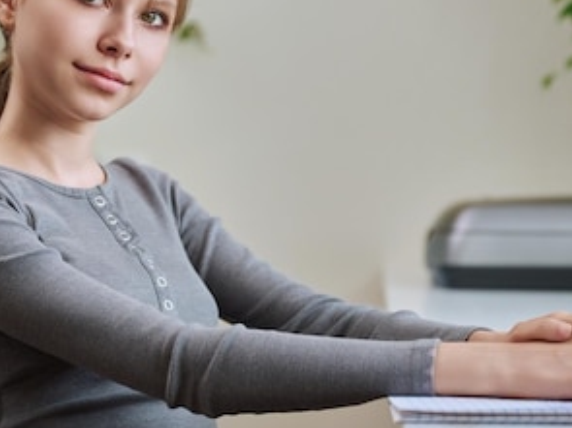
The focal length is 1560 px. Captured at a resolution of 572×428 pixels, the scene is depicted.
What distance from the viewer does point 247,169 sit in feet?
9.14

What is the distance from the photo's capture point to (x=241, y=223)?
2795mm

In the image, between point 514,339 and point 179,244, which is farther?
point 179,244

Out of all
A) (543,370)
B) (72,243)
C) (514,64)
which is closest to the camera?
(543,370)

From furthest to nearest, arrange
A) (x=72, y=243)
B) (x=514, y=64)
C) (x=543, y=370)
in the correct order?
(x=514, y=64) → (x=72, y=243) → (x=543, y=370)

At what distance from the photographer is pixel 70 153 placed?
137 cm

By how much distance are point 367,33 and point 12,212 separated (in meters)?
1.61

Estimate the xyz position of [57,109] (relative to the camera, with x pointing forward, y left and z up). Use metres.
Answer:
(1.34, 0.20, 0.09)

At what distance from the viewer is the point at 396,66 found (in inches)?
108

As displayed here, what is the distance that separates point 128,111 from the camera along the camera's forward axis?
2.78m

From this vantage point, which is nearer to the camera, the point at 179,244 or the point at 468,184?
the point at 179,244

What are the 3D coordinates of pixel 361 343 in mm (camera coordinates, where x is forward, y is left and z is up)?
(1083, -52, -90)

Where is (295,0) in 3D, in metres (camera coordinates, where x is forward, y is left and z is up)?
(2.76, -0.02, 0.38)

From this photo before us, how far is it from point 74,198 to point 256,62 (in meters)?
1.47

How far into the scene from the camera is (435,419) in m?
1.02

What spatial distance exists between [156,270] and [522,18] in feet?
5.01

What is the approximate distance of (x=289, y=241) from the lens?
2786mm

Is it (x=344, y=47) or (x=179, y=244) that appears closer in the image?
(x=179, y=244)

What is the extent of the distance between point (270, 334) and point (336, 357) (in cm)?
5

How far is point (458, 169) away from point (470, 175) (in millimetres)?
23

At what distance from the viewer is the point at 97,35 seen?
130 cm

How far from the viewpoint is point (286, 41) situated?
2.77 m

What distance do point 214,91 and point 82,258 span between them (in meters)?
1.53
